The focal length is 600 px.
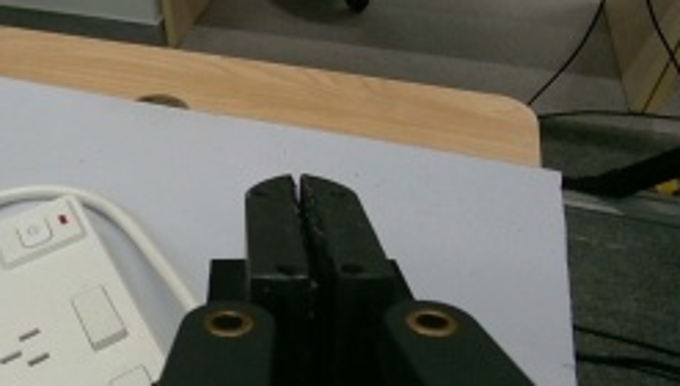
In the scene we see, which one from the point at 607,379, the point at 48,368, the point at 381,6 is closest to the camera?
the point at 48,368

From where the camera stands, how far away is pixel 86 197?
298mm

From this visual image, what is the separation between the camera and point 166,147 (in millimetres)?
341

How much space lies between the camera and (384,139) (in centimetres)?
39.6

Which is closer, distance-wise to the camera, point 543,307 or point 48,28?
point 543,307

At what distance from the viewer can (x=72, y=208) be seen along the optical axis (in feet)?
0.873

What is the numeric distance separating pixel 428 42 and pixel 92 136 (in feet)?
4.645

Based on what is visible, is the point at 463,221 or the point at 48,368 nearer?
the point at 48,368

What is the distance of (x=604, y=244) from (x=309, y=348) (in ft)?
4.070

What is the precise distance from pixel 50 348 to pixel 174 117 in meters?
0.184

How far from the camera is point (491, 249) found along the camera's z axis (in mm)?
304

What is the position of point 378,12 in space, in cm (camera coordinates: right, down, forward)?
(10.5, -52.4, 177.2)

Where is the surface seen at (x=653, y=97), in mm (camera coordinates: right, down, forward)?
(705, -218, 1490)

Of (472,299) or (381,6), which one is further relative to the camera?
(381,6)

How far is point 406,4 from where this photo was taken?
1817 millimetres

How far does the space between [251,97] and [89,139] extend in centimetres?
12.2

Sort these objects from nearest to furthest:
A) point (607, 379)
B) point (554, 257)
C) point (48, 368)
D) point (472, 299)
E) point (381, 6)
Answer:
1. point (48, 368)
2. point (472, 299)
3. point (554, 257)
4. point (607, 379)
5. point (381, 6)

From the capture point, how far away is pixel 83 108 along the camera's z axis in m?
0.364

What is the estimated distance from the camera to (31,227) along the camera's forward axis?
0.254m

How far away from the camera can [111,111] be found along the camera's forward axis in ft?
1.189

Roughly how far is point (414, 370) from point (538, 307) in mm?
233

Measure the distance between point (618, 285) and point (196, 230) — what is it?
1.024m

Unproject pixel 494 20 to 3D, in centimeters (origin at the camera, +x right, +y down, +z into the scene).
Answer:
(42.4, -48.5, 176.8)
